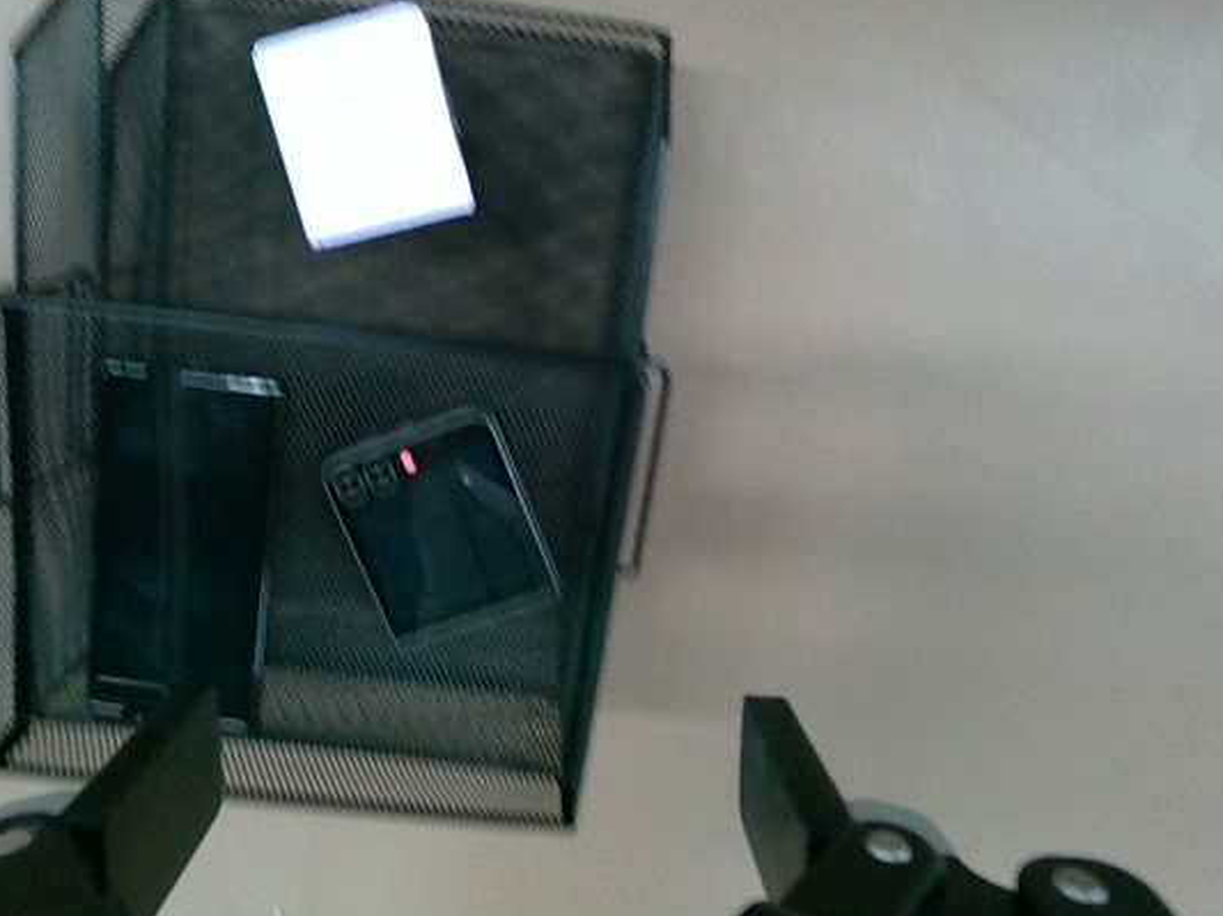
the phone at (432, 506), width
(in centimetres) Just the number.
7.2
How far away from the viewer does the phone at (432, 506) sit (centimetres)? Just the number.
34.7
